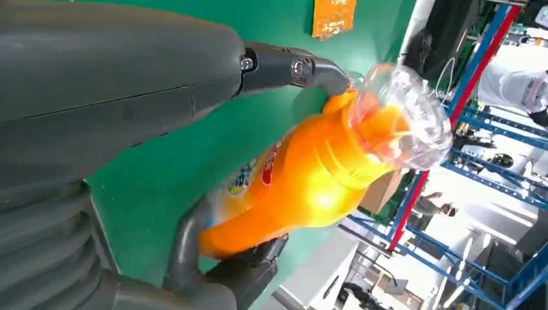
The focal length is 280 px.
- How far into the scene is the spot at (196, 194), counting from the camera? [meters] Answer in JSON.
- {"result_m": 0.371}
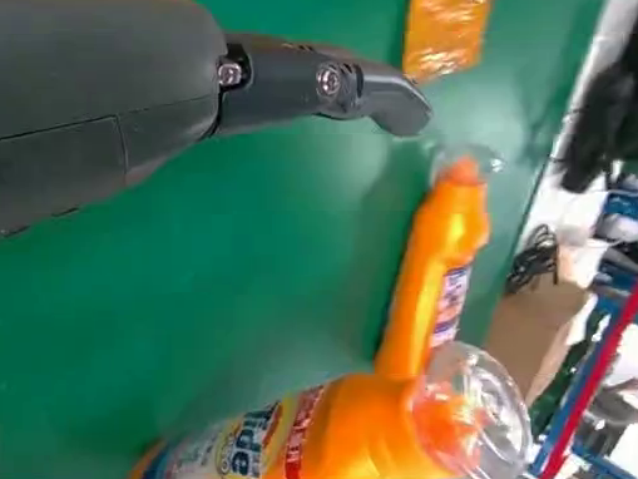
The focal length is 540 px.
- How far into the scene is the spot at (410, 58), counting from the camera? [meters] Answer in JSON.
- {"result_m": 0.429}
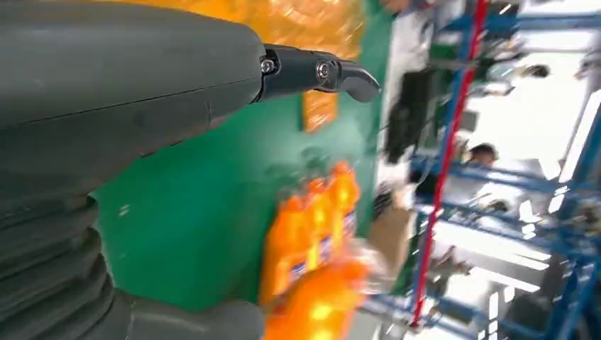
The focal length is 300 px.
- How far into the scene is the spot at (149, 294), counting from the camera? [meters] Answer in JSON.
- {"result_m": 0.304}
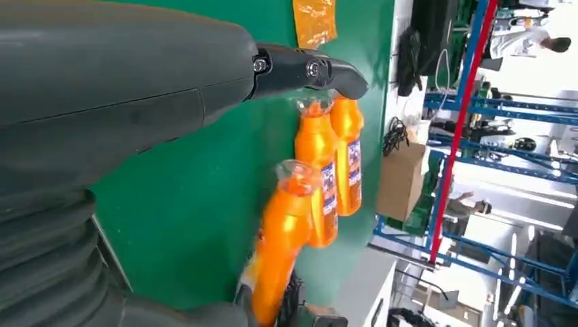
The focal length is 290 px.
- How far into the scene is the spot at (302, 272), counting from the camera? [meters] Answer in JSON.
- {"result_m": 0.645}
